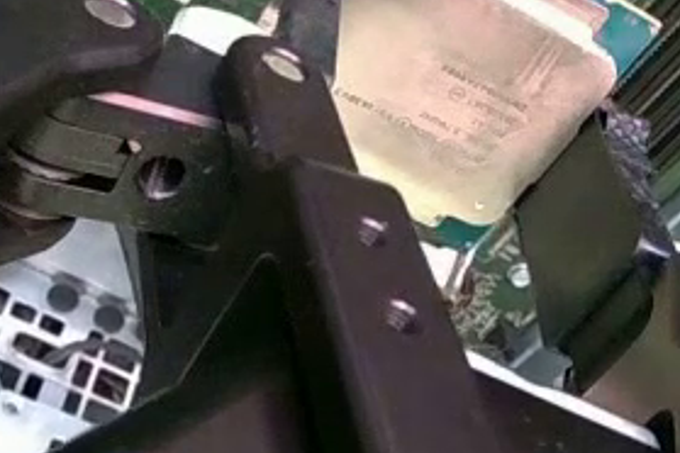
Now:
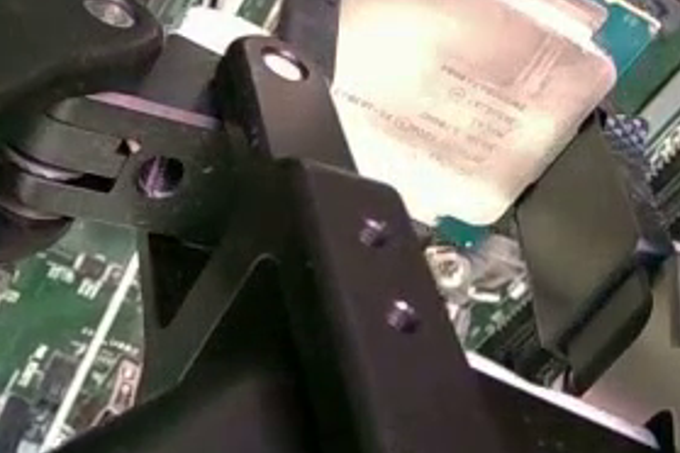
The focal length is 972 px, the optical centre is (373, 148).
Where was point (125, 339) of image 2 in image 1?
hidden
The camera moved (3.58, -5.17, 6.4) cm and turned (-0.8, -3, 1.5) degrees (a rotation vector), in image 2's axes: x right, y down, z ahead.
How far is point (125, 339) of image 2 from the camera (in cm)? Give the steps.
In image 1: hidden, so can't triangulate
Depth by eye ≈ 20.6 cm
